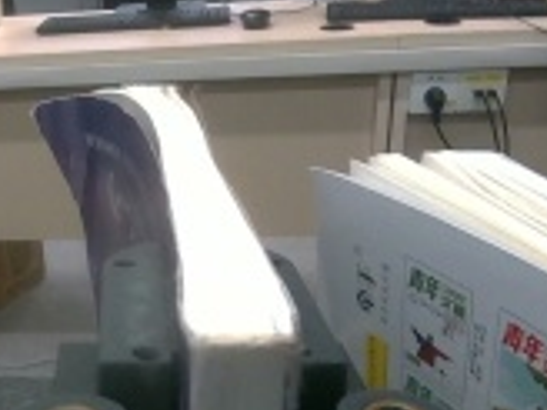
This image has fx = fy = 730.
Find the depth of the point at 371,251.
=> 22cm
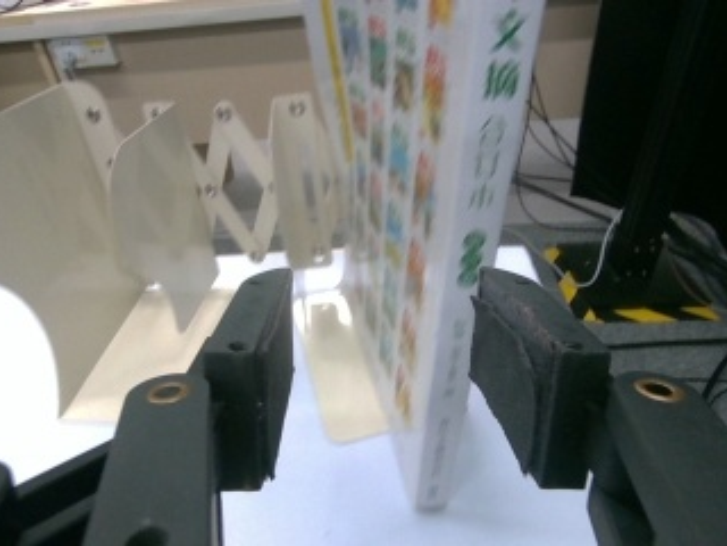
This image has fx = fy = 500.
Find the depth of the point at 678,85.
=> 109cm
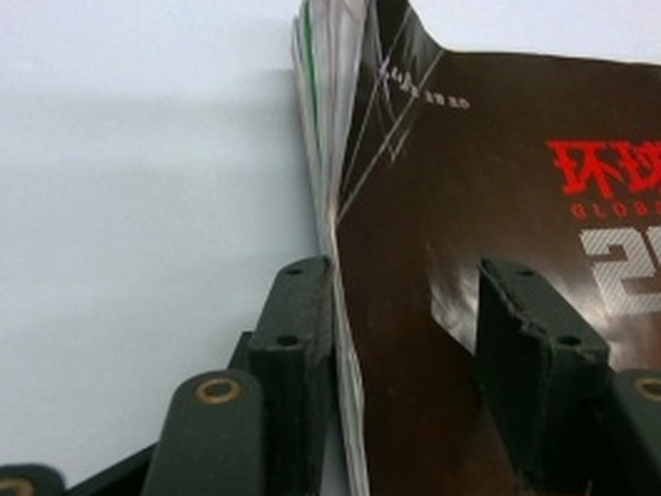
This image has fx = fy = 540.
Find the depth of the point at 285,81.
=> 14cm
